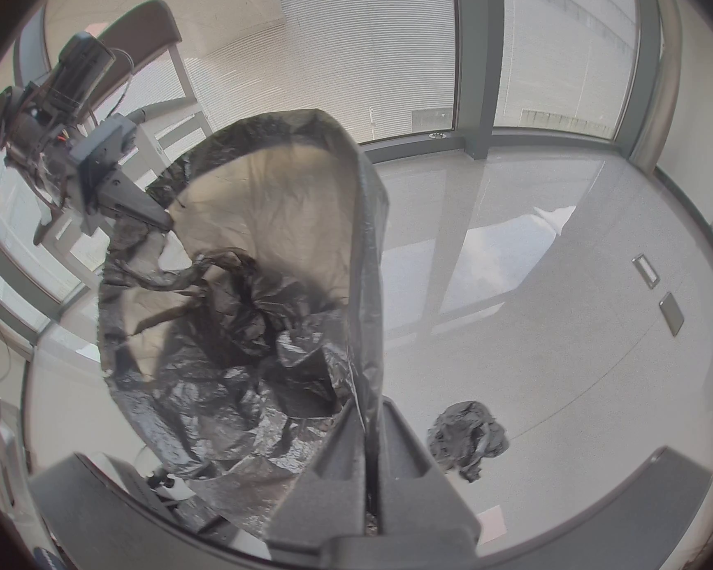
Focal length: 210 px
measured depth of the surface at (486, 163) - 66.4 cm
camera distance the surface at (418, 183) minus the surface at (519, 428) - 38.4 cm
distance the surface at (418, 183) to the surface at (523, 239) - 36.7 cm
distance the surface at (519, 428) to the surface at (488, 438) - 19.2 cm
